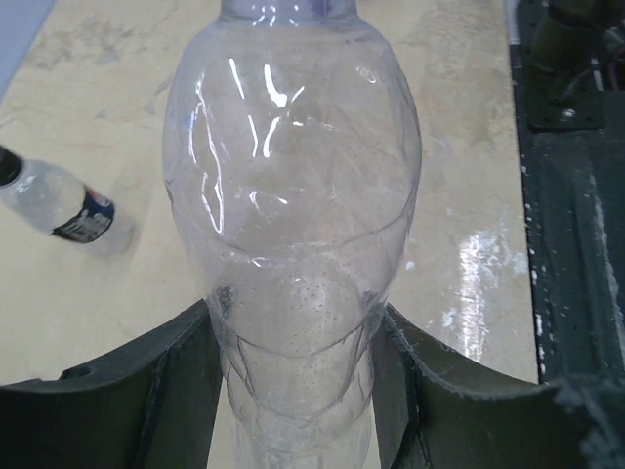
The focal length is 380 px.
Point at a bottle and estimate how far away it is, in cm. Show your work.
Position in the image: (62, 207)
Edge pixels: (48, 233), (73, 176)
Size in pixels = √((73 − 48)² + (233 − 176)²) = 62 px
Real size ≈ 5.6 cm
Distance = focal length × real size / size in pixels = 380 × 5.6 / 62 = 34.3 cm
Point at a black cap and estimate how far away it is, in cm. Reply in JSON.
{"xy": [12, 163], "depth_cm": 29.6}
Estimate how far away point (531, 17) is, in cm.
46.1
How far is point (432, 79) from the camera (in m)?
0.451
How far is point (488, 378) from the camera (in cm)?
7.2
